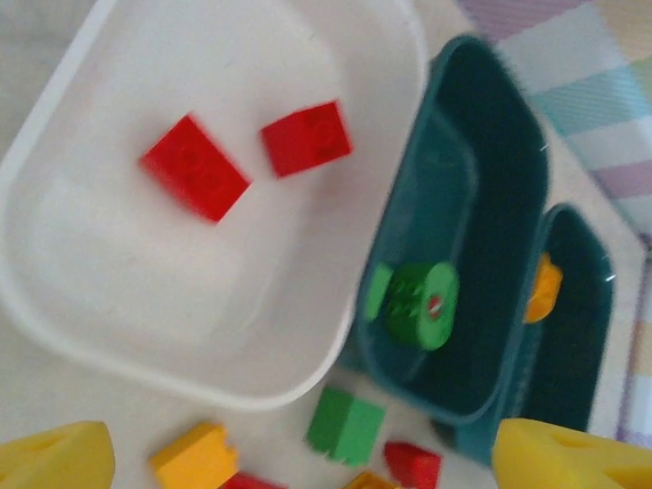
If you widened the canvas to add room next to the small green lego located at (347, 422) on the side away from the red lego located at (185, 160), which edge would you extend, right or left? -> Right.
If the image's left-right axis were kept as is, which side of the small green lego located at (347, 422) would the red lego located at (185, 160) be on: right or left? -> Left.
